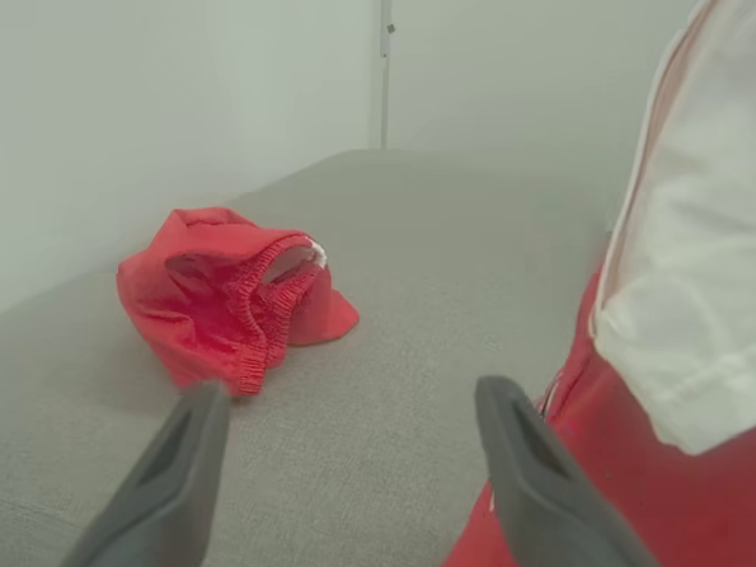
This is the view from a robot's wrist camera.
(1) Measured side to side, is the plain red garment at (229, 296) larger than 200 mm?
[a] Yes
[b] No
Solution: [b] No
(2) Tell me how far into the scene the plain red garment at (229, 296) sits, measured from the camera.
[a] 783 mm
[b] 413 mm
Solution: [b] 413 mm
